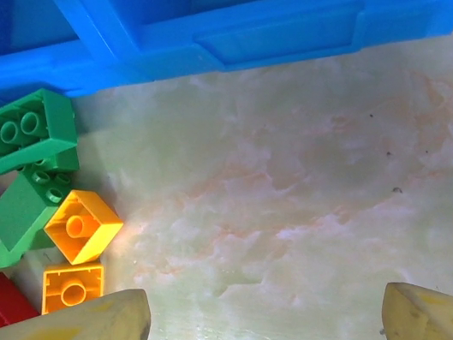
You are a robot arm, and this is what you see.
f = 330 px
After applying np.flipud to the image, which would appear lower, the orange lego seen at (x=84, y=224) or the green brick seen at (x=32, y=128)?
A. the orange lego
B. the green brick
B.
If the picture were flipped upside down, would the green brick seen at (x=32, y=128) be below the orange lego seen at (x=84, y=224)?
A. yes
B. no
A.
